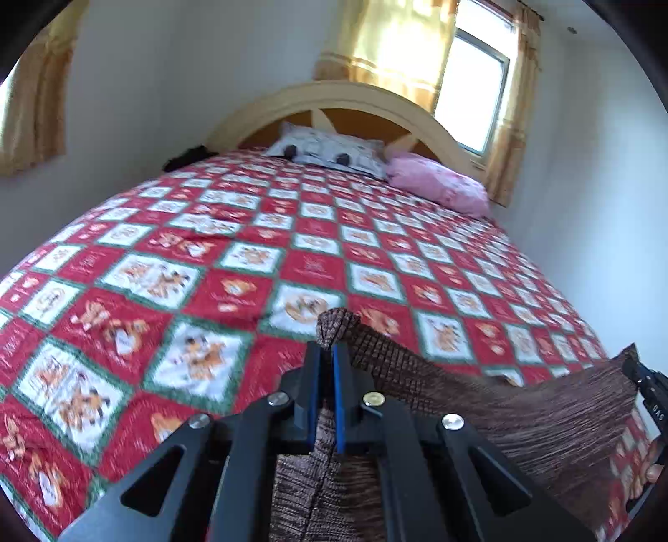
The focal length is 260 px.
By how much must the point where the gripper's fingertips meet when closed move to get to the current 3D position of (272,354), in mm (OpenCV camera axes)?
(-52, 33, 107)

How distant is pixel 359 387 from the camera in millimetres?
86

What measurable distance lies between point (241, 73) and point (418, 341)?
5.833ft

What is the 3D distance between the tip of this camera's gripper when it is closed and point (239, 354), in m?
0.13

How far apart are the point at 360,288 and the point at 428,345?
12.3cm

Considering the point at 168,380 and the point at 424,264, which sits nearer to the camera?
the point at 168,380

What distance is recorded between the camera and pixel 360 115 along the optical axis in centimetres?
126.4

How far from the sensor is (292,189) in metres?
0.73

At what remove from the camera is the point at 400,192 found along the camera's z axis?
106.9 centimetres

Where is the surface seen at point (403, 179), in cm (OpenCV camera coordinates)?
(37.3, -51.0, 113.4)

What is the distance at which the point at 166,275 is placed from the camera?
291 millimetres

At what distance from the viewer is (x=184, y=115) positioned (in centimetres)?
125.9

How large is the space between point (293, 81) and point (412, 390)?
1.71 meters

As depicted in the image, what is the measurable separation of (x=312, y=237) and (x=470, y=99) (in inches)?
67.62

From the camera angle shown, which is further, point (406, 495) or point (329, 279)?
point (329, 279)

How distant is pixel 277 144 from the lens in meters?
1.18

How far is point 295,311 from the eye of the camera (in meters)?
0.29

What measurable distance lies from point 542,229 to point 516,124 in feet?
2.92

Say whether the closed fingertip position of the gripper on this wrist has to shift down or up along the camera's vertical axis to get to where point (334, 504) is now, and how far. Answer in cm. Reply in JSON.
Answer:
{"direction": "down", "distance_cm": 7.7}

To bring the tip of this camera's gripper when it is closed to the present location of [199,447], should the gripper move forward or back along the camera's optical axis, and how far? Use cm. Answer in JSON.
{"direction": "back", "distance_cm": 7.9}

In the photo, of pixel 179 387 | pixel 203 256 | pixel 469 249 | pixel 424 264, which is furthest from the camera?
pixel 469 249

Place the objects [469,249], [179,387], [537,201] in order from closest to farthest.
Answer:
1. [179,387]
2. [469,249]
3. [537,201]

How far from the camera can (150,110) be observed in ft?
3.58

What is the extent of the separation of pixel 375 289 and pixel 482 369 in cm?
19.2

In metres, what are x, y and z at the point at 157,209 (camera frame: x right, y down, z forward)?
(-0.363, -0.161, 0.446)

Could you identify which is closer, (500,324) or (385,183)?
(500,324)

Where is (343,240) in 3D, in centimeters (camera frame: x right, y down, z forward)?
(3.5, -8.8, 50.8)
